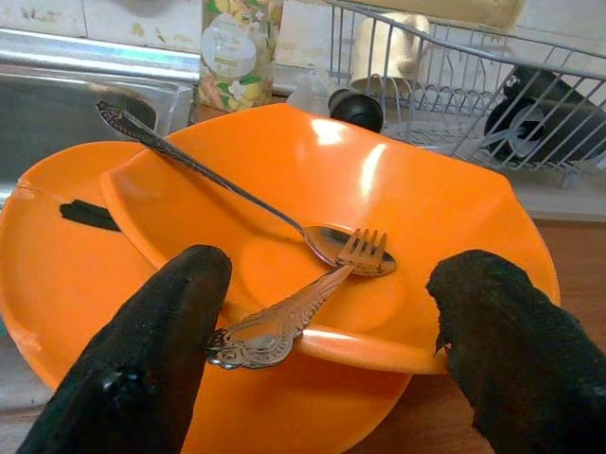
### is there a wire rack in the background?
yes, there's a wire rack behind the bowl on the right.

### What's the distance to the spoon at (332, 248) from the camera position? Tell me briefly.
It's roughly 9 in from the lens.

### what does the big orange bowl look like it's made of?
shiny plastic

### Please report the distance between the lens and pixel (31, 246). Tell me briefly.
It's 7 in away.

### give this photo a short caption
cutlery in an orange bowl by the sink

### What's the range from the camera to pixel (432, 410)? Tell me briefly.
6 in, roughly.

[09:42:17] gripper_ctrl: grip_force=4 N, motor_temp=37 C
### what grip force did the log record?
the log recorded a grip force of 4 N.

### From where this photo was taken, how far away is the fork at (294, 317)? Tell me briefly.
About 4 in from the camera.

